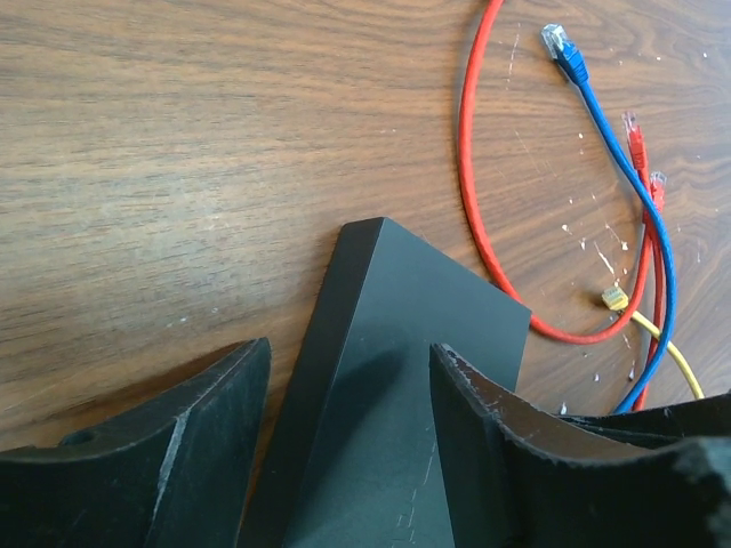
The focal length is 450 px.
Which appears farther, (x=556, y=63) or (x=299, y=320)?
(x=556, y=63)

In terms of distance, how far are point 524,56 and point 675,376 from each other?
1.056ft

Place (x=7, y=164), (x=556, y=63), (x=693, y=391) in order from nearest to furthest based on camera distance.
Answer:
(x=7, y=164) → (x=556, y=63) → (x=693, y=391)

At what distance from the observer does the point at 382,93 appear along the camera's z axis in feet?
0.62

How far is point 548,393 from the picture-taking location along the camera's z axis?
266mm

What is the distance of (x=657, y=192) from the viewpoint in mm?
350

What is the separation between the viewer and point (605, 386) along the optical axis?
0.31 m

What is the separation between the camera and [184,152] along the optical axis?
13.7 cm

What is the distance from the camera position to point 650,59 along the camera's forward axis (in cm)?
37.8

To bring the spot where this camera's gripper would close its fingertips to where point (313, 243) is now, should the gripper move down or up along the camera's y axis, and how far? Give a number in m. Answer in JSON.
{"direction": "up", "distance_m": 0.037}

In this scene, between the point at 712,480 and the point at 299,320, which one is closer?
the point at 712,480

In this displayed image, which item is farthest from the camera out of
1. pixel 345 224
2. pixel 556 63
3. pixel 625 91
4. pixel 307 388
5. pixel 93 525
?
pixel 625 91

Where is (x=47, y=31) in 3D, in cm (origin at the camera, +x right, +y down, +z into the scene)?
(-8.6, -6.5, 11.6)

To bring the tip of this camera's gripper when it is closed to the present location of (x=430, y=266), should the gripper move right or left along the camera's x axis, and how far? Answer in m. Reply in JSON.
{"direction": "right", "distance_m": 0.030}

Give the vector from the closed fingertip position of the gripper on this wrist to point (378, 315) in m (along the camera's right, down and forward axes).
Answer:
(0.010, -0.011, 0.004)

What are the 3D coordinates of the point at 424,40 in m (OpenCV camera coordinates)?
(0.024, -0.110, 0.205)

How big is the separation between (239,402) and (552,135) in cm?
24.8

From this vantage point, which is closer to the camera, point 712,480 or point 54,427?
point 712,480

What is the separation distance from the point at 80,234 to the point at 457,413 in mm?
110

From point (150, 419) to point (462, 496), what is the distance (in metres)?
0.07

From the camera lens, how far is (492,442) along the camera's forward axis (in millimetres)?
76

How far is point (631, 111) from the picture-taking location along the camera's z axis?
34.9 cm

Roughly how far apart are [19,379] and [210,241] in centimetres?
6.1

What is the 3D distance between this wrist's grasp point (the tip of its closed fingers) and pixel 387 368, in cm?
1.6

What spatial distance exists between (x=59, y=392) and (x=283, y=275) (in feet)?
0.24

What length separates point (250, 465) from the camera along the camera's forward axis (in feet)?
0.41

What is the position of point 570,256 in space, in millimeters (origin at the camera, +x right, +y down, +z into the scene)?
(127, -14, 284)
